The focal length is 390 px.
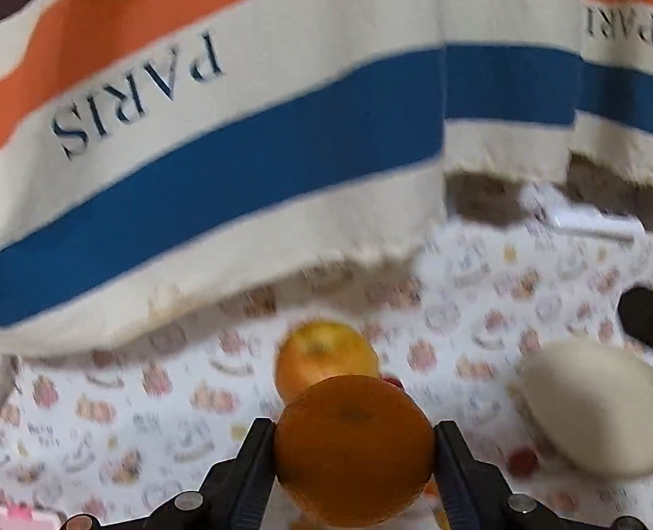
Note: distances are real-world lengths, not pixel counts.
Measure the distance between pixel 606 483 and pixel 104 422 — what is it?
1.556 feet

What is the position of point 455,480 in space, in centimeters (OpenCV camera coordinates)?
(3.3, 5.4, 8.2)

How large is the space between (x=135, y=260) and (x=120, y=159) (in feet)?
0.232

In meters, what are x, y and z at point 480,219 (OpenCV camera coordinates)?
(0.150, -0.048, 0.357)

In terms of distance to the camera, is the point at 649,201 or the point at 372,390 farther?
the point at 649,201

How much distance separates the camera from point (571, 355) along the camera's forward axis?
13.82 inches

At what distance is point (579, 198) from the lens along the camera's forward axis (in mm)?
438

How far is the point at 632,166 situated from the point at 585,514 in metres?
0.328

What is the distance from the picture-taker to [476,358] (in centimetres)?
37.7

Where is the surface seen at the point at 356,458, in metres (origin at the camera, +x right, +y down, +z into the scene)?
(0.008, 0.051, 0.093)

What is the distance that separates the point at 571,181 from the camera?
17.68 inches

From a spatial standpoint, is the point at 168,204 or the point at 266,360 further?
the point at 266,360

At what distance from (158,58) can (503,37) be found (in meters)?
0.238

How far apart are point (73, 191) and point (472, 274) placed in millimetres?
344

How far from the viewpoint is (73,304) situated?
0.237m

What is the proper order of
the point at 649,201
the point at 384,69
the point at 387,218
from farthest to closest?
the point at 649,201, the point at 387,218, the point at 384,69

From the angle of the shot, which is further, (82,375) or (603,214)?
(603,214)

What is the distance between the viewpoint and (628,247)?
1.179ft

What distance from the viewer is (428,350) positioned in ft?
1.223

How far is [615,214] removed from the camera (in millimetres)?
345

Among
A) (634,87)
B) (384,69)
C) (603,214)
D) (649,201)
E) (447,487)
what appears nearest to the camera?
(447,487)

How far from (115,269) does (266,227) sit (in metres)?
0.112

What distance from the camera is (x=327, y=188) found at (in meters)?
0.232
